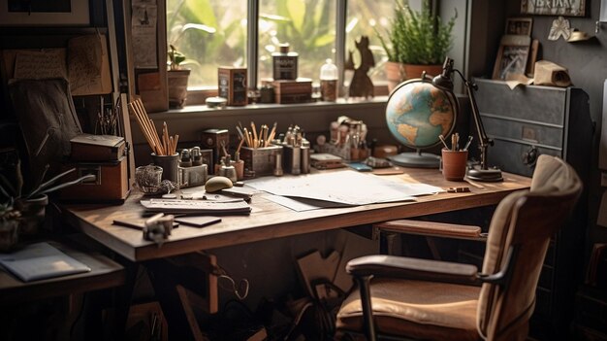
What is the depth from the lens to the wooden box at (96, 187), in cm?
309.2
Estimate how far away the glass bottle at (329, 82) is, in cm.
414.8
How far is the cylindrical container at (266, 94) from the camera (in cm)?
399.6
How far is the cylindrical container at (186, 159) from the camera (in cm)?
343.2
